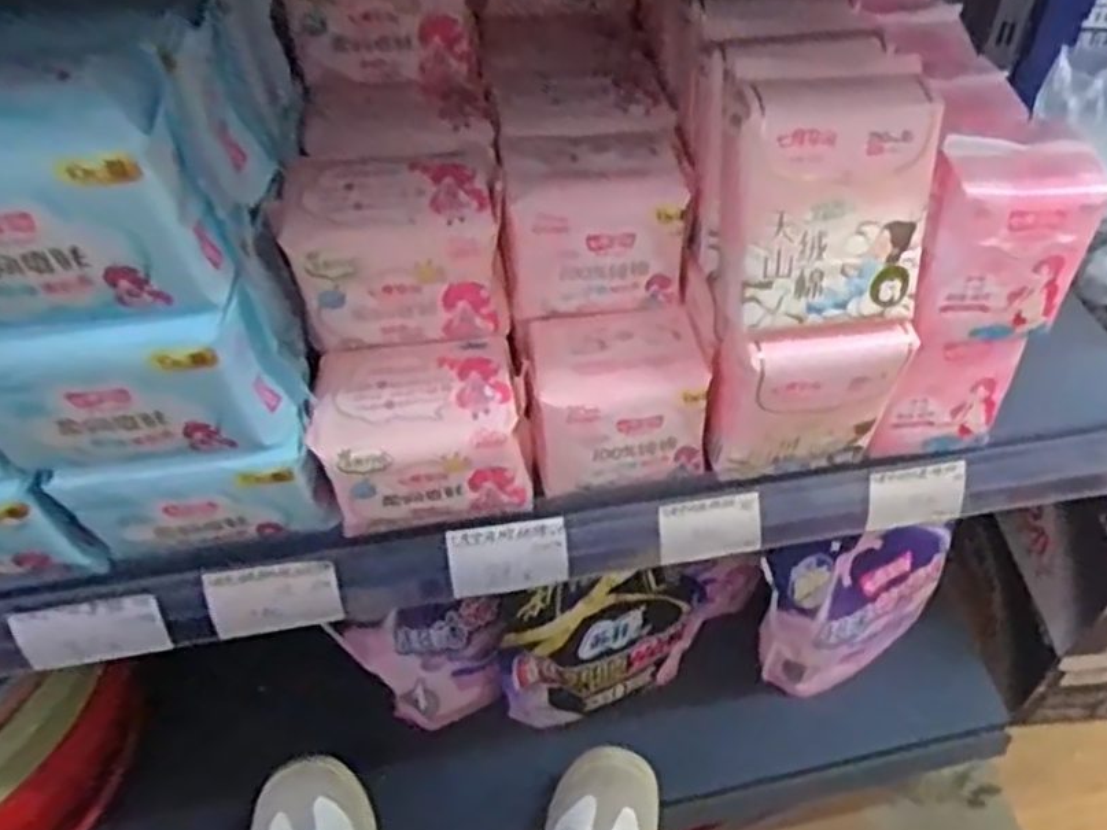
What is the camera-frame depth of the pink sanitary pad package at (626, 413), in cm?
53.4
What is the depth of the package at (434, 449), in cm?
50.2
